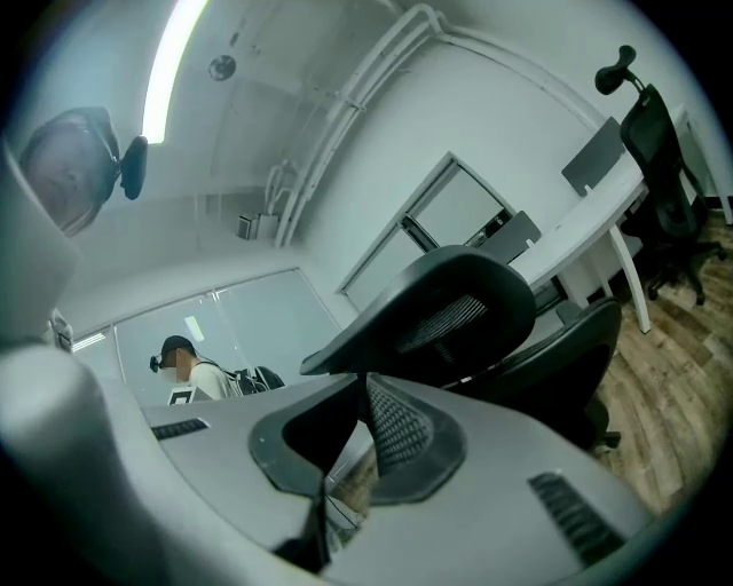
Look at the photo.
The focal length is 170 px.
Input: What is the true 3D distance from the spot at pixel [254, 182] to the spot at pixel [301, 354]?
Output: I'd say 2413 mm.
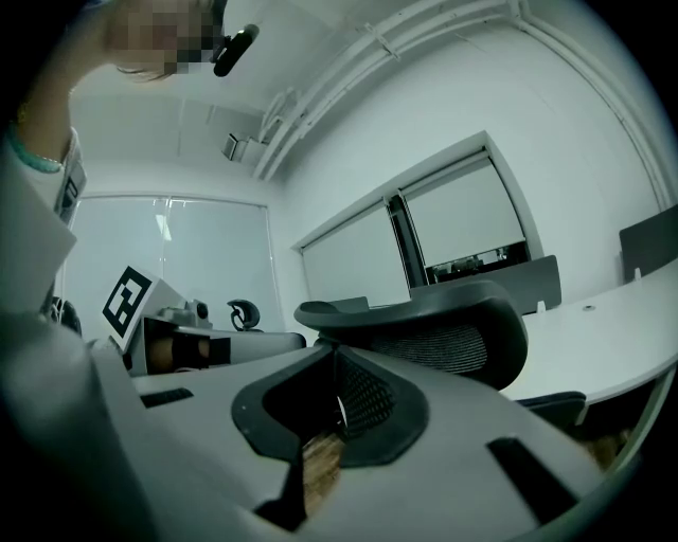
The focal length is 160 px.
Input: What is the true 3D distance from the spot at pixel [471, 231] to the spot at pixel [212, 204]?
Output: I'd say 2401 mm.
